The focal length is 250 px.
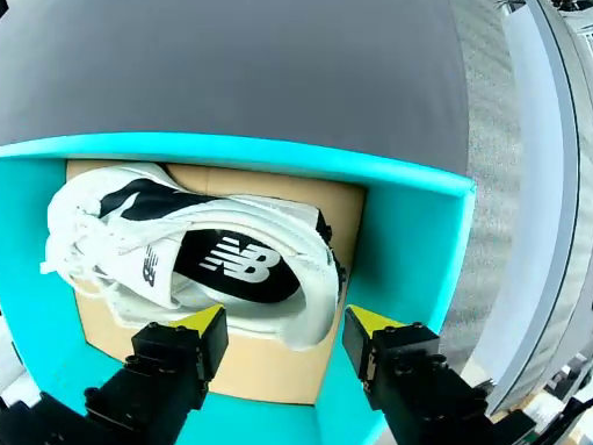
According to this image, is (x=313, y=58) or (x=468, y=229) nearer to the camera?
(x=468, y=229)

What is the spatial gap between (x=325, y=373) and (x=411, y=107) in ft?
1.023

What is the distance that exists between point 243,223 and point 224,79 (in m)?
0.157

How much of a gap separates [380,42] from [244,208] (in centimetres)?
22.5

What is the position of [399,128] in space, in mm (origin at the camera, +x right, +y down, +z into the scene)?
(103, -92, 215)

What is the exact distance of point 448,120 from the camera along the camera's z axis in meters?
0.215

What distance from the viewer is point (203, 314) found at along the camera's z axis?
10.0cm

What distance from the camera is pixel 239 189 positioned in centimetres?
21.4

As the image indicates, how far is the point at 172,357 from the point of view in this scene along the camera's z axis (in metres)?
0.065

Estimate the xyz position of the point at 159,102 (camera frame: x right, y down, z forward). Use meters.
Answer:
(-0.139, -0.121, 0.200)

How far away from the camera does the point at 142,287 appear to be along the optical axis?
0.411 feet

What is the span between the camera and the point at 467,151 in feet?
0.729

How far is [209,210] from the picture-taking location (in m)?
0.134

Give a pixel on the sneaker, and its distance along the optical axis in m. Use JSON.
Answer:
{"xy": [208, 268], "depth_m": 0.177}

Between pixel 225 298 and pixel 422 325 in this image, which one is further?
pixel 225 298

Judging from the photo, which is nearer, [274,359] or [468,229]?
[468,229]

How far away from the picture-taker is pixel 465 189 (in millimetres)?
86

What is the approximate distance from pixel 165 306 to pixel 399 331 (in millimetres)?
127
